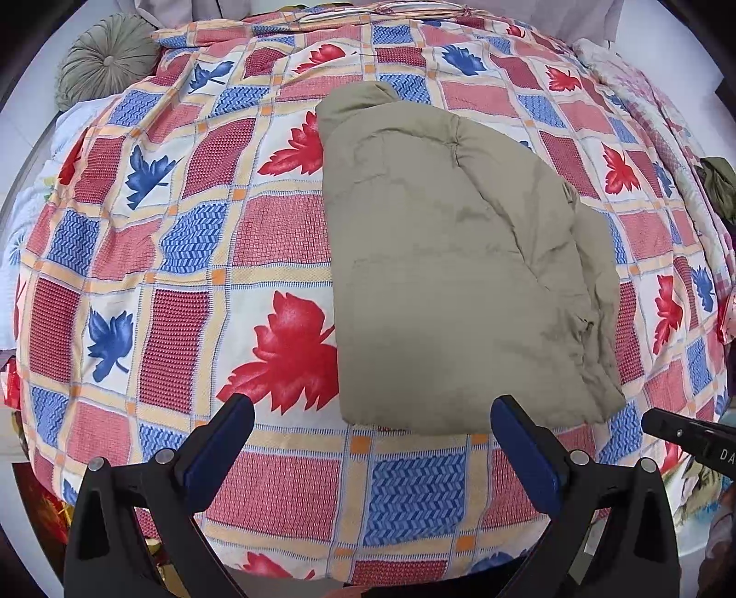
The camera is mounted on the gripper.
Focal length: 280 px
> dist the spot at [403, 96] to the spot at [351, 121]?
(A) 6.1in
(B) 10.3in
(B) 10.3in
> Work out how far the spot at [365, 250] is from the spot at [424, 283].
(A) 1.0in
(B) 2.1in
(B) 2.1in
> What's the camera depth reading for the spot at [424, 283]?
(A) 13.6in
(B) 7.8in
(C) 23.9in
(B) 7.8in
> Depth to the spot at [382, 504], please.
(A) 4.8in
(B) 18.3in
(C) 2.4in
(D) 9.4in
(D) 9.4in
